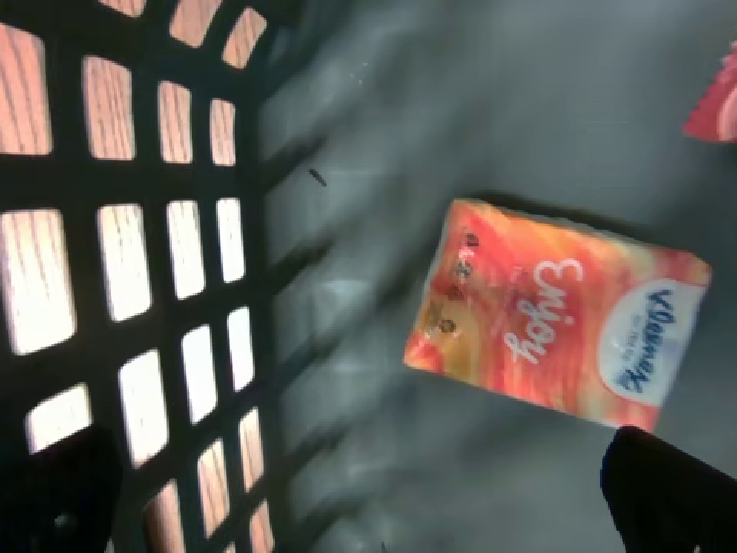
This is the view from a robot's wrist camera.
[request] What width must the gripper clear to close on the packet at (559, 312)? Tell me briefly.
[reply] 7.2 cm
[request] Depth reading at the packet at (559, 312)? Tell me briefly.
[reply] Maybe 13.6 cm.
